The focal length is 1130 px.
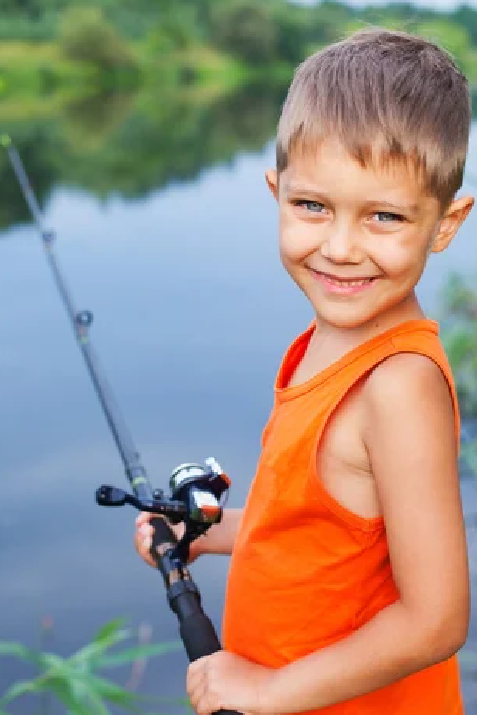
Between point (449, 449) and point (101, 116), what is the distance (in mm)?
24325

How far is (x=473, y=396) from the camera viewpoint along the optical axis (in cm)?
497

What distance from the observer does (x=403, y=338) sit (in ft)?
3.57

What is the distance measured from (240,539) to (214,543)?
0.22m

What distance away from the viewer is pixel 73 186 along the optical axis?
1436 cm

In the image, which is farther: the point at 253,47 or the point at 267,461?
the point at 253,47

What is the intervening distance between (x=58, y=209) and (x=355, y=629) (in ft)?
38.8

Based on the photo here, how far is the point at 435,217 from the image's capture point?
110cm

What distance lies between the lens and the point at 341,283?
111 centimetres

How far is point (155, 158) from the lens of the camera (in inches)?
674

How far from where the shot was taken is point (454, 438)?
1.06 m

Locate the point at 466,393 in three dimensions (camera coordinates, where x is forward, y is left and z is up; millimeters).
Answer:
(4996, -1014, -162)

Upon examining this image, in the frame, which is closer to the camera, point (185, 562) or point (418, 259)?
point (418, 259)

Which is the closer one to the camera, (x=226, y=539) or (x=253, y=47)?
(x=226, y=539)

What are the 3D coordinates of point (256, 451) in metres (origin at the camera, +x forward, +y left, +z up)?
(5.84, -0.09, -0.49)

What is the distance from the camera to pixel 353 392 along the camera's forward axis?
109 cm

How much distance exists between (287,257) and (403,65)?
0.22 metres

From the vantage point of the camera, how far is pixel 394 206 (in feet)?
3.47

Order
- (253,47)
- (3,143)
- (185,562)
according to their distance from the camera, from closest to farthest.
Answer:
(185,562)
(3,143)
(253,47)

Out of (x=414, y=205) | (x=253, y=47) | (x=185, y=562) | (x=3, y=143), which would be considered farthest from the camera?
(x=253, y=47)

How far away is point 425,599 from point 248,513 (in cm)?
25

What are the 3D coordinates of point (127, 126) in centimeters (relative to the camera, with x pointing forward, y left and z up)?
(2276, 222, 465)

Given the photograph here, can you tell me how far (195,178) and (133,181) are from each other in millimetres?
833
